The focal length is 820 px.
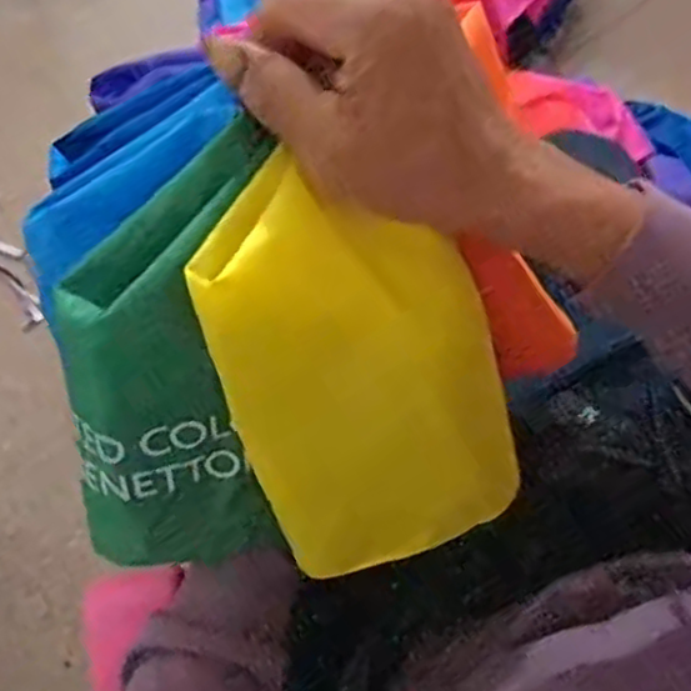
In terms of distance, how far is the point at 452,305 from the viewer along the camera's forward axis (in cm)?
35.6

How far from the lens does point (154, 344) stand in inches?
13.30

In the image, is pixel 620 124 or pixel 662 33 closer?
pixel 620 124

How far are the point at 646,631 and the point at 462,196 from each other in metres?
0.240

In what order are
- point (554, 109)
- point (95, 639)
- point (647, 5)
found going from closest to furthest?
point (95, 639) < point (554, 109) < point (647, 5)

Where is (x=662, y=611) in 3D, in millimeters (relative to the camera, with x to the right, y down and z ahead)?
(159, 133, 408)

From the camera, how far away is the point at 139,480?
1.209 feet

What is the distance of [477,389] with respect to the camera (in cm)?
38.0

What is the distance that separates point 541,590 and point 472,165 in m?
0.230

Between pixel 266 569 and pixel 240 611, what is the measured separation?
0.082 ft

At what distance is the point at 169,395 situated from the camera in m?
0.352

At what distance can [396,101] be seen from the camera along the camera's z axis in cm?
31.1

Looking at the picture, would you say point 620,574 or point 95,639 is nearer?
point 620,574

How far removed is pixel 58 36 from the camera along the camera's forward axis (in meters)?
1.481

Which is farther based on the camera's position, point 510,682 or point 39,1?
point 39,1

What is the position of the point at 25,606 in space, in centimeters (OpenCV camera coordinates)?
(-38.2, 31.2, 98.5)

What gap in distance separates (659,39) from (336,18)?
116.7 centimetres

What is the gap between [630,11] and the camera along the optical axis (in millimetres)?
1300

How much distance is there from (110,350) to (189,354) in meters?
0.031

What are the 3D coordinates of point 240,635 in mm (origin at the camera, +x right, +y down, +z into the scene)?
(-52, 143, 404)

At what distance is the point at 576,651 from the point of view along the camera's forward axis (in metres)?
0.414

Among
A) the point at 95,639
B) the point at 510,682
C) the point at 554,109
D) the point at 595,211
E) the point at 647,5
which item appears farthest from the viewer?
the point at 647,5

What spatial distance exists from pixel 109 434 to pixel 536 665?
242 millimetres
